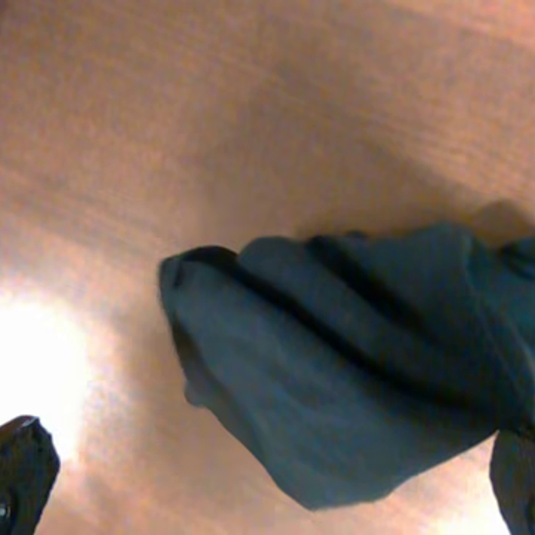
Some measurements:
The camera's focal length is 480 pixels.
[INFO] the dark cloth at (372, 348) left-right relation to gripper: Right.
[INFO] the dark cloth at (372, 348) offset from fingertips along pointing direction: 186 millimetres.
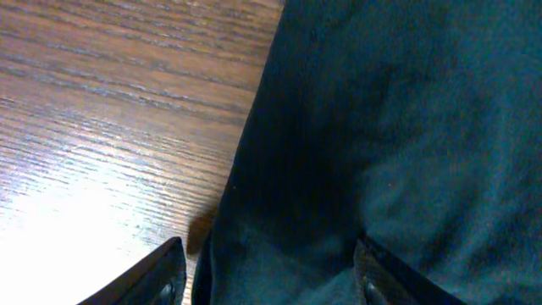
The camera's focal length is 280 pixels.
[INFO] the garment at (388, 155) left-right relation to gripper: Right.
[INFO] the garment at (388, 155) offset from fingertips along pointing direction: 7 millimetres.
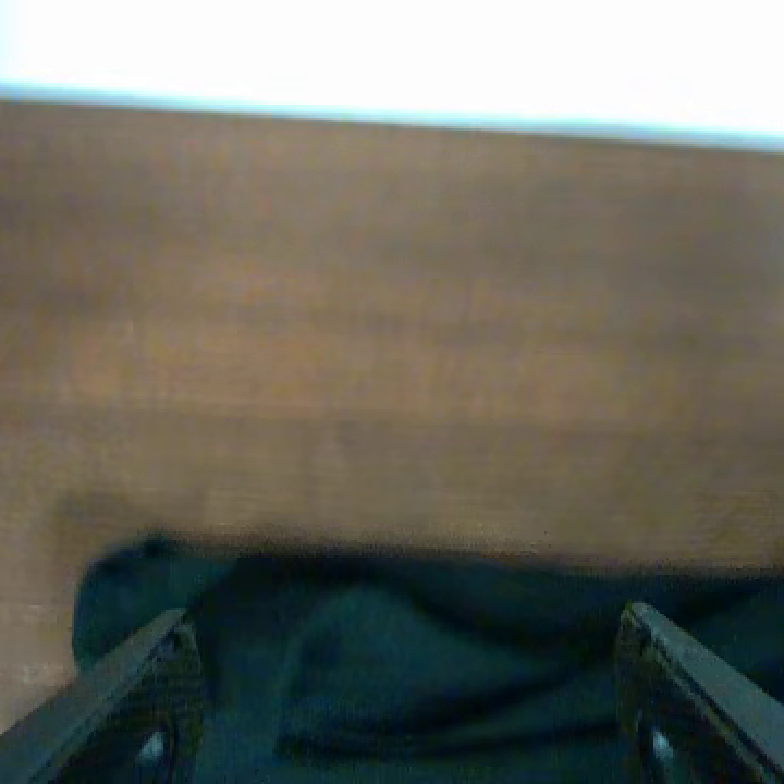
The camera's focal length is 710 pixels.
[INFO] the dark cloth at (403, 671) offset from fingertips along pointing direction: 108 millimetres.
